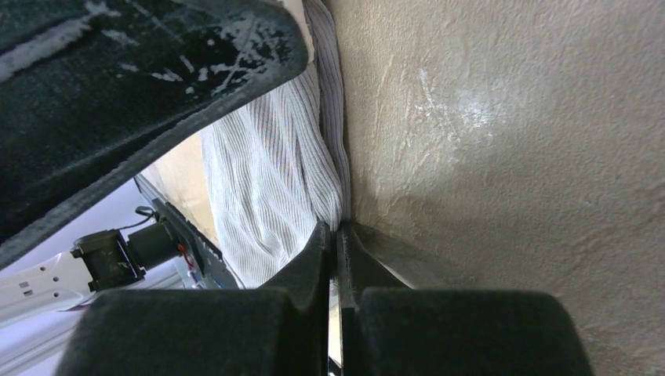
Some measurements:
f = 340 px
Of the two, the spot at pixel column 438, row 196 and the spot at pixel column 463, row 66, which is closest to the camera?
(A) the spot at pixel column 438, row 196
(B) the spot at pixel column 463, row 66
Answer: B
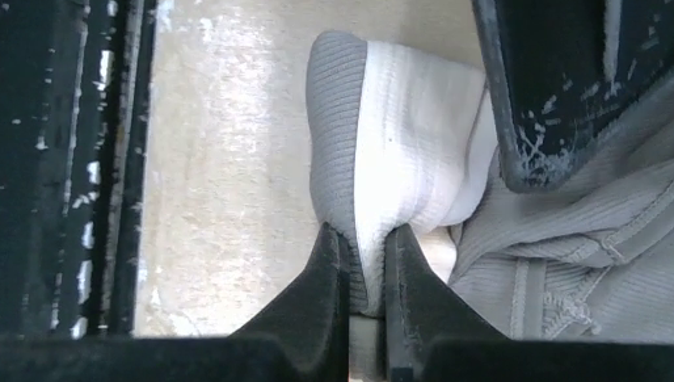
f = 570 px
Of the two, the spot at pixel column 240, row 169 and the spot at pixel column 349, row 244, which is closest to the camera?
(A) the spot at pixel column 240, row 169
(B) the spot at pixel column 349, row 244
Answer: B
